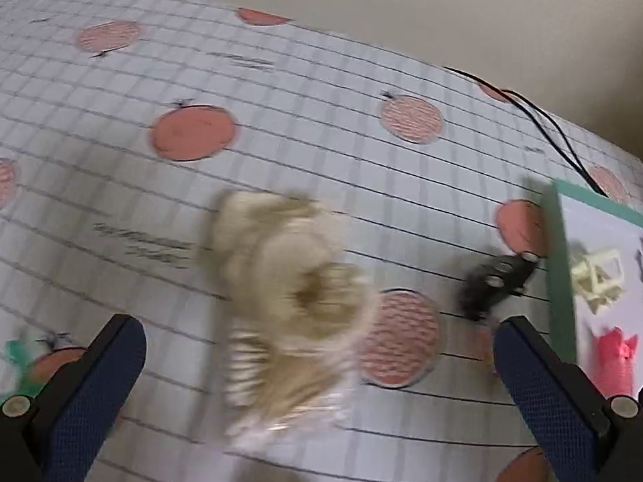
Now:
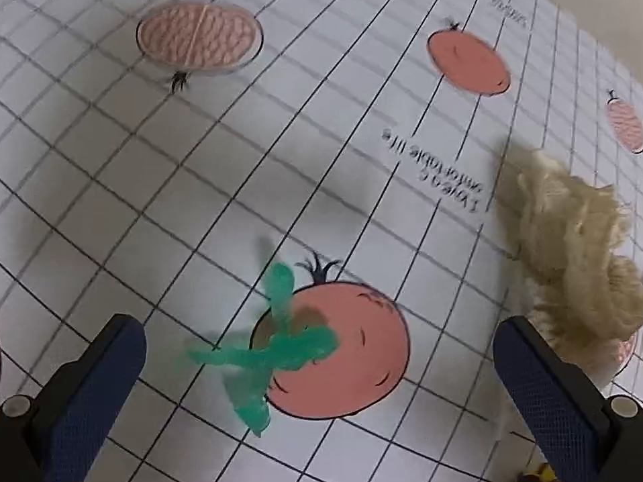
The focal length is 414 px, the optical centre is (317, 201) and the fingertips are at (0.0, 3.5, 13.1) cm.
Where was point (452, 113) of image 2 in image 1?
[164, 187]
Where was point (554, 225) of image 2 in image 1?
[229, 260]
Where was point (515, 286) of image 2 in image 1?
[222, 324]
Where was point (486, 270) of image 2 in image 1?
[198, 315]
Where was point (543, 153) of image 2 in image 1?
[256, 191]
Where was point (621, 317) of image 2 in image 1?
[320, 331]
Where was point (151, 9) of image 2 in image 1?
out of view
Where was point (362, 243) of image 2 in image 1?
[82, 317]
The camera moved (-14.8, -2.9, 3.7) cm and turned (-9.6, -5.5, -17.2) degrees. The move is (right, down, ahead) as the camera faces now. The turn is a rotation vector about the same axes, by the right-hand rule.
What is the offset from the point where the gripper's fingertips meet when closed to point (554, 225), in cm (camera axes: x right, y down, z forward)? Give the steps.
In image 1: (229, 260)
Lens distortion: too large to triangulate
Depth: about 18.6 cm
Right of the camera: about 12.1 cm
Down from the camera: about 1.2 cm
From the fingertips = (right, down, depth) - fingertips = (12.1, 1.2, 18.6) - (0.0, 3.5, 13.1) = (12.1, -2.3, 5.5) cm
Between the fingers? no
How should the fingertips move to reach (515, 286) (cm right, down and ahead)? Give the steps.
In image 1: (222, 324)
Lens distortion: too large to triangulate
Depth: about 19.7 cm
Right of the camera: about 10.5 cm
Down from the camera: about 4.5 cm
From the fingertips = (right, down, depth) - fingertips = (10.5, 4.5, 19.7) - (0.0, 3.5, 13.1) = (10.5, 1.0, 6.6) cm
Between the fingers? no
